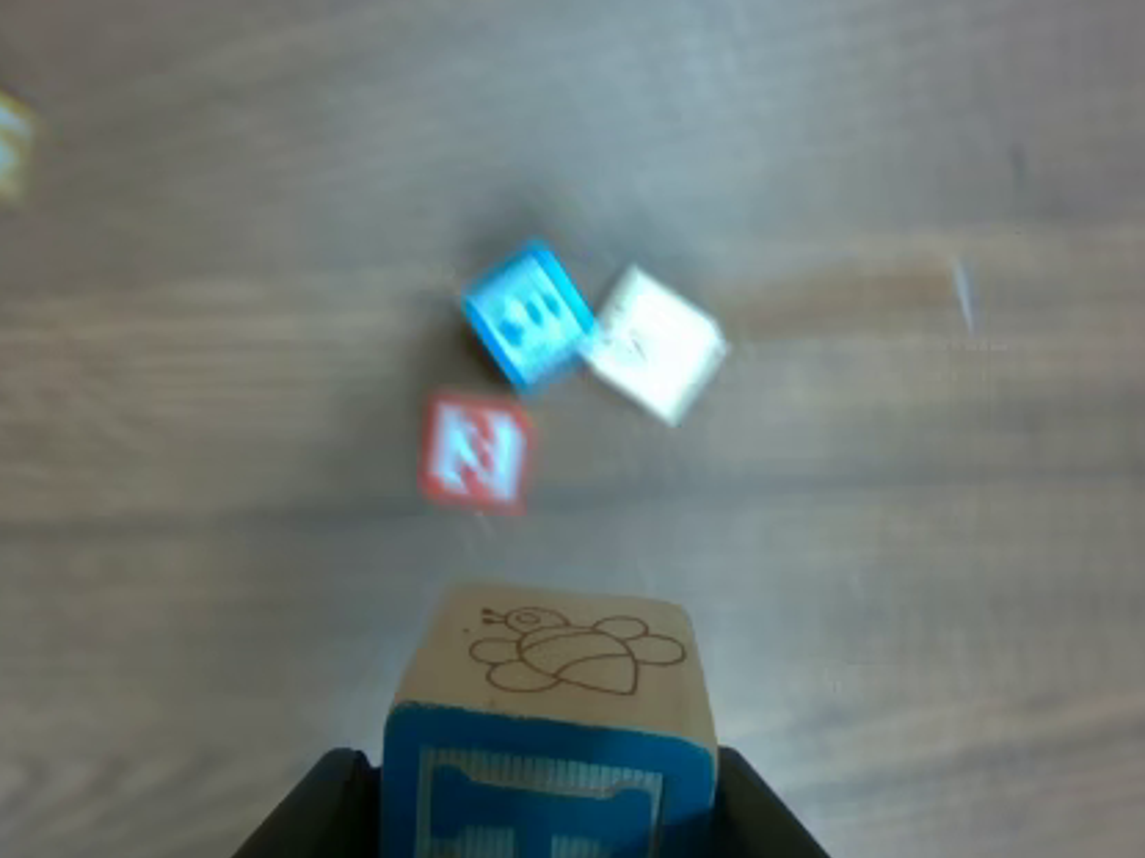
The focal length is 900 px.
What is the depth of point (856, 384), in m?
0.29
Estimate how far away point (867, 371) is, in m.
0.29
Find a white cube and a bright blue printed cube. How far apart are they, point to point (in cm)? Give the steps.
White cube: at (655, 354), depth ≈ 25.6 cm
Bright blue printed cube: at (525, 307), depth ≈ 25.7 cm
Difference in the image plane ≈ 3.9 cm
Depth difference = 25.7 - 25.6 = 0.1 cm
Distance = sqrt(difference in the image plane^2 + depth difference^2) = sqrt(3.9^2 + 0.1^2) = 3.9 cm
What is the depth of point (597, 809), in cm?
8.1
